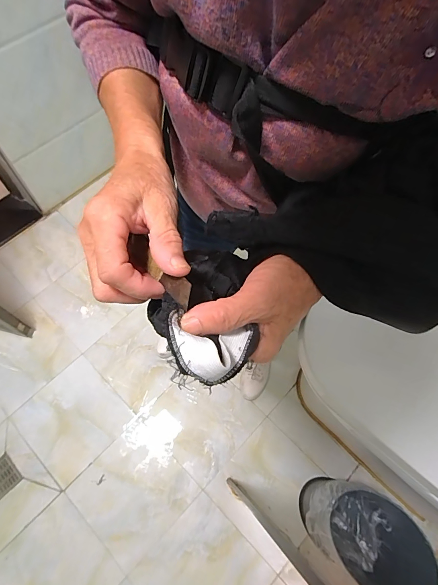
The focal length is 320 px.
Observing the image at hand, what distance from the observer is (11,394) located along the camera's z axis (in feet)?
3.33

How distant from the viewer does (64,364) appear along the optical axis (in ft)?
3.48

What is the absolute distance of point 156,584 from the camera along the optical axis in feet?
2.66

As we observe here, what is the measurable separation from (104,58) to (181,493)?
102.0cm

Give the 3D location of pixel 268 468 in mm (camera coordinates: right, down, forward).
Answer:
(150, 546, 973)

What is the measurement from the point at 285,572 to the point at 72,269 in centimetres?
115.6

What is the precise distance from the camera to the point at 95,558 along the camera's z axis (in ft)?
2.71

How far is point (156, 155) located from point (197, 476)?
96.7cm

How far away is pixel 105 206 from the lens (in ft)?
0.66

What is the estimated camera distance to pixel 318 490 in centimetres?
84.9

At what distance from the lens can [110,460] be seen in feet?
3.11

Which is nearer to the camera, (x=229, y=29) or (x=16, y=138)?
(x=229, y=29)

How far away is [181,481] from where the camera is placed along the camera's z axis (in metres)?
0.94

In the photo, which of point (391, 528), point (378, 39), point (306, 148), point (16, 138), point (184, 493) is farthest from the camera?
point (16, 138)

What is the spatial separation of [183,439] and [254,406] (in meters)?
0.25

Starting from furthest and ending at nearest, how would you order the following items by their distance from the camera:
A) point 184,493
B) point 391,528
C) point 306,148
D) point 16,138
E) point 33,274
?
point 33,274
point 16,138
point 184,493
point 391,528
point 306,148

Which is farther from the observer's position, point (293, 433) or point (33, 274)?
point (33, 274)

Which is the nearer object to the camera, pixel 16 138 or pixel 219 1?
pixel 219 1

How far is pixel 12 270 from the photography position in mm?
1182

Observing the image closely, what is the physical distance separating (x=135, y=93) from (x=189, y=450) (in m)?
0.96

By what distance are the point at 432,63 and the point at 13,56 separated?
1.09 metres

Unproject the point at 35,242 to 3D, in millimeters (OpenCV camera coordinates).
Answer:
(-721, -191, 1244)

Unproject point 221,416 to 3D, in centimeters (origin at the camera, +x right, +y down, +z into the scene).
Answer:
(0.4, 40.3, 102.0)
